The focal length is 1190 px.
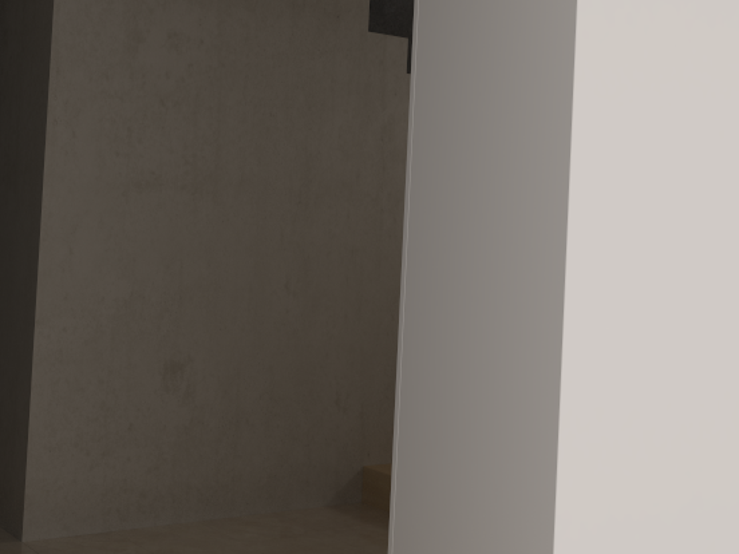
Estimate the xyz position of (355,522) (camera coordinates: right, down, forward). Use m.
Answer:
(-0.06, 1.13, 5.58)

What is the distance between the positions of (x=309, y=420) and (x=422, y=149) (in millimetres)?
2985

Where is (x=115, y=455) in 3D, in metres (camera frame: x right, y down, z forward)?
(-1.09, 0.77, 5.23)

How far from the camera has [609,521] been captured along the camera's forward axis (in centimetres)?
271

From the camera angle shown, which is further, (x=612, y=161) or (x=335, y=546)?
(x=335, y=546)

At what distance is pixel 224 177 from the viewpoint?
5.44 meters

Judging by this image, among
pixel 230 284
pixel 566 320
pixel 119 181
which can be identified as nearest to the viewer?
pixel 566 320

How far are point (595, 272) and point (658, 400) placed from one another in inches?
14.6

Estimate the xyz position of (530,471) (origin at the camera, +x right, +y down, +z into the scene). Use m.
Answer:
(0.36, 0.43, 2.67)

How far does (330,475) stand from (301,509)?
0.21 metres

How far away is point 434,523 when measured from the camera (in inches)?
116

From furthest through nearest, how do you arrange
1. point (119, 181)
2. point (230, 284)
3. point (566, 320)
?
1. point (230, 284)
2. point (119, 181)
3. point (566, 320)

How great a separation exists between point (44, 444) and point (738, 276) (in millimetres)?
3174

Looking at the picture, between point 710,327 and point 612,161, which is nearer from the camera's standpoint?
point 612,161

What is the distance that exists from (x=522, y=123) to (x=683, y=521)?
1.02m

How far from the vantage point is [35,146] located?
5.05m

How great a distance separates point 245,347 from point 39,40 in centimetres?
165

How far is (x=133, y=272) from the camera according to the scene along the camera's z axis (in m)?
5.22

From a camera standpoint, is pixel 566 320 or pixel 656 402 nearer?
pixel 566 320

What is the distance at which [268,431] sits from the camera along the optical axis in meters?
5.66

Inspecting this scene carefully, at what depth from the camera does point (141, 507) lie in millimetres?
5315

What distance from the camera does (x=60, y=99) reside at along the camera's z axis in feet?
16.3

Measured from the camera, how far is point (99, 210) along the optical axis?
5.11m
